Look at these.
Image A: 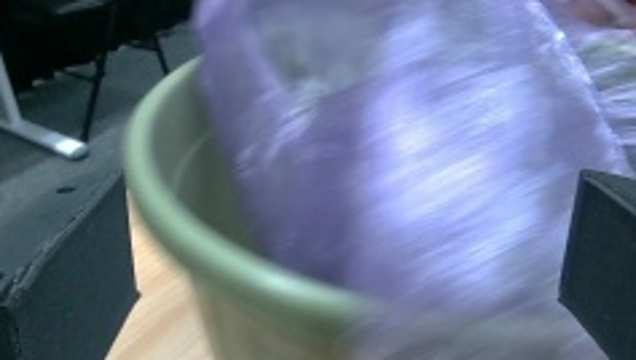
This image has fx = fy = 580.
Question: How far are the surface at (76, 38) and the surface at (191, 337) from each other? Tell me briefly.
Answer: Roughly 220.6 cm.

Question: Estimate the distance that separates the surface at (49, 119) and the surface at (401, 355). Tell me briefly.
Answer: 214.3 cm or so.

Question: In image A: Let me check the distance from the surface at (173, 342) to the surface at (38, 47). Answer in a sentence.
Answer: I'd say 212.5 cm.

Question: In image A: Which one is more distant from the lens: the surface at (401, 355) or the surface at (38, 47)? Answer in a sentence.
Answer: I think the surface at (38, 47).

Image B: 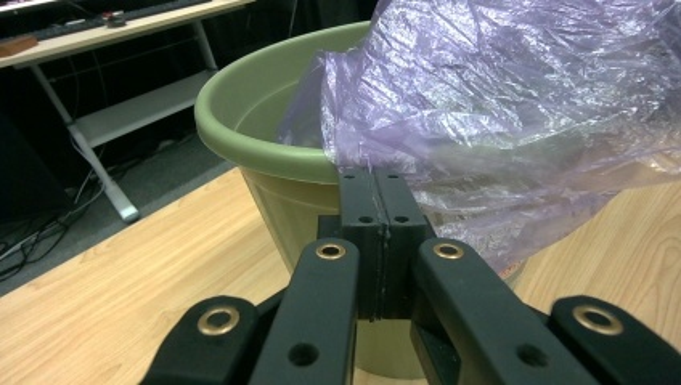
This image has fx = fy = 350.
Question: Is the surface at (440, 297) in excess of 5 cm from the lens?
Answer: Yes.

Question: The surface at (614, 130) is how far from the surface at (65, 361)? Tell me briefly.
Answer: About 40.3 cm, straight-line.

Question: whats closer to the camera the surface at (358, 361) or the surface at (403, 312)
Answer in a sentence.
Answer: The nearer one is the surface at (403, 312).

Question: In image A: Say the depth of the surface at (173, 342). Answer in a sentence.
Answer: It's roughly 37.3 cm from the lens.

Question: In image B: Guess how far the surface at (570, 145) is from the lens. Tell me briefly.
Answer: Depth: 10.0 cm.

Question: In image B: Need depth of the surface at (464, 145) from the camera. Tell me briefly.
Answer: Approximately 10.6 cm.

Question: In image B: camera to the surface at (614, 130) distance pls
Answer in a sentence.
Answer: It's roughly 9.9 cm from the lens.

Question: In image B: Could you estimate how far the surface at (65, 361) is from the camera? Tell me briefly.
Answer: Roughly 29.5 cm.

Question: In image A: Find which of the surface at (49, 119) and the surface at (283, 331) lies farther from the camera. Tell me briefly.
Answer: Farther: the surface at (49, 119)

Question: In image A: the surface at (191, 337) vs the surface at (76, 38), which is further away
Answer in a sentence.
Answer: The surface at (76, 38) is further.

